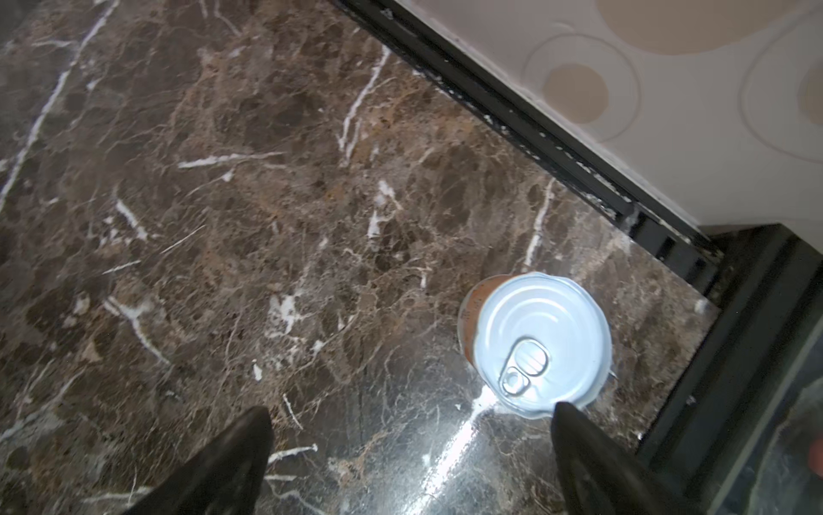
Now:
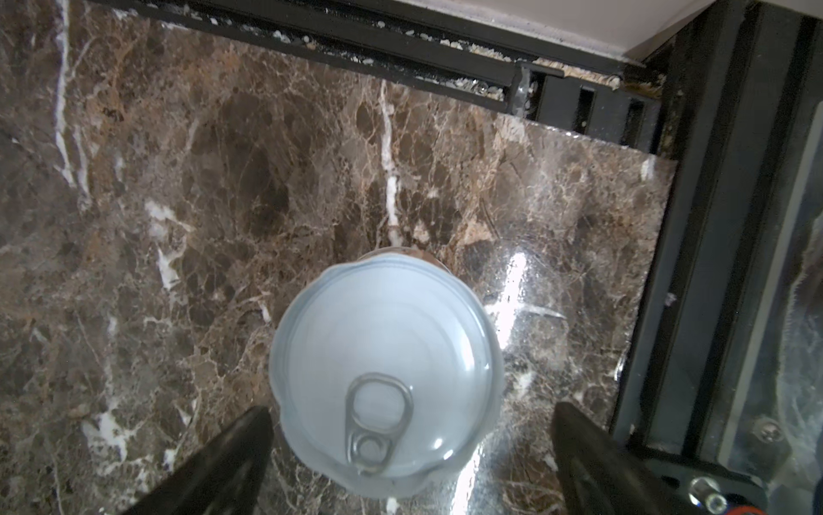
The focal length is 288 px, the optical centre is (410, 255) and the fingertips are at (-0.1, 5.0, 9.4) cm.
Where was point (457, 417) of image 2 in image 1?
[572, 386]
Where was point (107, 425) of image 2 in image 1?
[287, 305]
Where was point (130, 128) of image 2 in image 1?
[391, 134]
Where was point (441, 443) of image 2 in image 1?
[556, 398]
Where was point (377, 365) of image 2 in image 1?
[539, 334]
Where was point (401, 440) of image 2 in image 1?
[535, 384]
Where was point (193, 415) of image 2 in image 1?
[346, 325]
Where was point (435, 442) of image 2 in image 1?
[553, 395]
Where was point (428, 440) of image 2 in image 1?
[549, 392]
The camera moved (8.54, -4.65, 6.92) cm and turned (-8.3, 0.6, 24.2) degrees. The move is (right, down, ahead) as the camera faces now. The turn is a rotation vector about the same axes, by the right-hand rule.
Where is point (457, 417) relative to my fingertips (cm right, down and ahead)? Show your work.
Same point in image 1: (572, 386)
Lens distortion: small
With the camera's turn undone = (572, 386) rotated by (8.3, -0.6, -24.2) degrees = (592, 267)
Shift in y = 267 − 417 = -150 px
Pixels from centre = 267 − 255 = 12 px
Depth = (focal length × move down − pixels from centre × move ahead) ÷ shift = (288 × (-4.65) − 12 × 6.92) ÷ (-150) = (-1339.2 − 83.04) ÷ (-150) = -1422.24 ÷ (-150) = 9.5 cm
Right of the camera ≈ 1.5 cm
Down from the camera ≈ 5.0 cm
From the fingertips = (right, down, depth) − fingertips = (1.5, 5.0, 9.5) − (-0.1, 5.0, 9.4) = (1.6, 0.0, 0.1) cm
Would the fingertips close on that exact spot? yes
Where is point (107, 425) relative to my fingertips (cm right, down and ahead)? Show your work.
Same point in image 1: (287, 305)
Lens distortion: small
With the camera's turn undone = (287, 305) rotated by (8.3, -0.6, -24.2) degrees = (309, 309)
Shift in x = 309 − 107 = 202 px
Pixels from centre = 309 − 410 = -101 px
Depth = (focal length × move right − pixels from centre × move ahead) ÷ shift = (288 × 8.54 − (-101) × 6.92) ÷ 202 = (2459.52 − (-698.92)) ÷ 202 = 3158.44 ÷ 202 = 15.6 cm
Right of the camera ≈ -16.5 cm
Down from the camera ≈ 8.6 cm
From the fingertips = (right, down, depth) − fingertips = (-16.5, 8.6, 15.6) − (-0.1, 5.0, 9.4) = (-16.4, 3.6, 6.2) cm
Would the fingertips close on that exact spot? no
